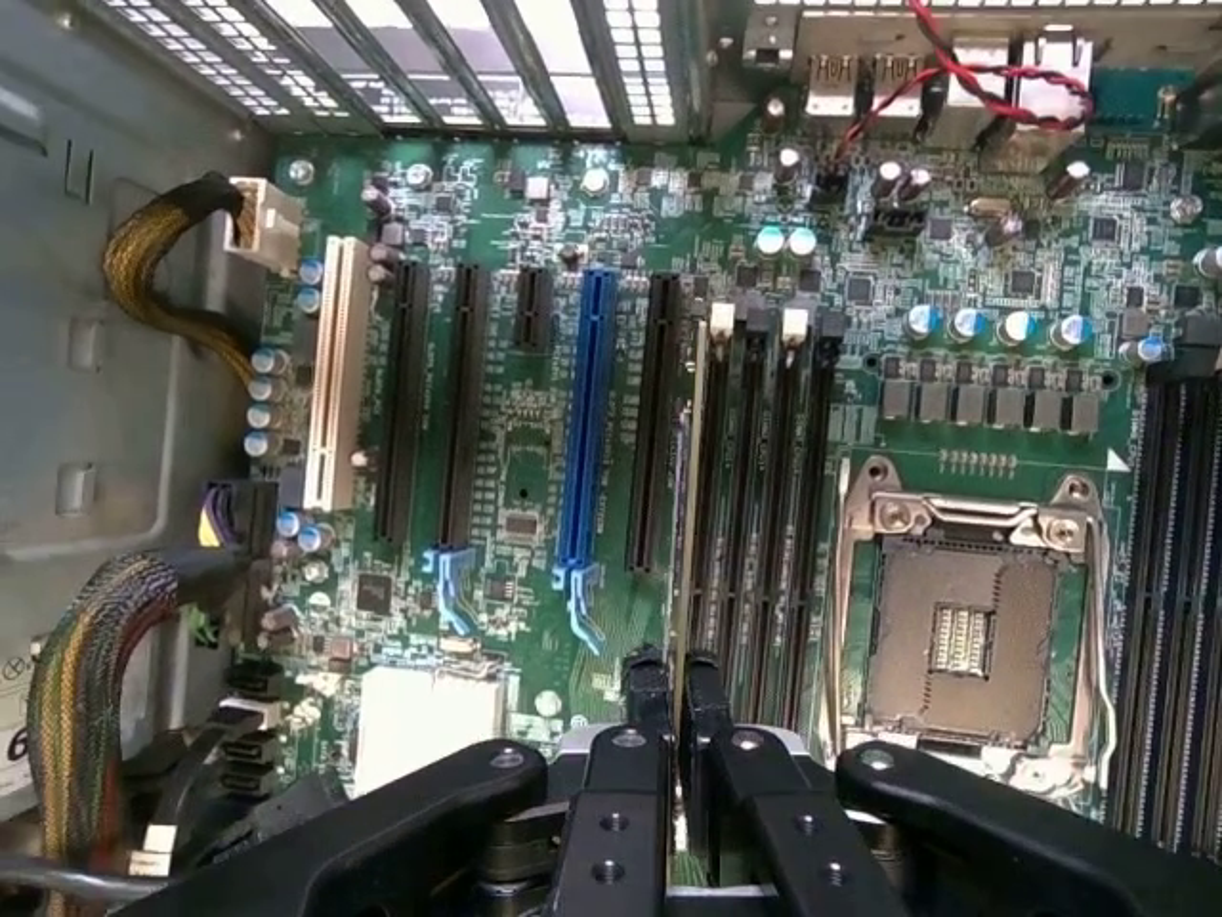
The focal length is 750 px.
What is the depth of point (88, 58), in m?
0.188
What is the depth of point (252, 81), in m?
0.216
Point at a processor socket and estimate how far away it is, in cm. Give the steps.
Pixel: (965, 619)
Endpoints: (832, 609), (1102, 633)
Size in pixels = √((1102 − 832)² + (633 − 609)²) = 271 px
Physical size ≈ 7.6 cm
Distance from the camera = focal length × physical size ÷ size in pixels = 750 × 7.6 ÷ 271 = 21.0 cm
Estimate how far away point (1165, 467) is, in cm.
21.0
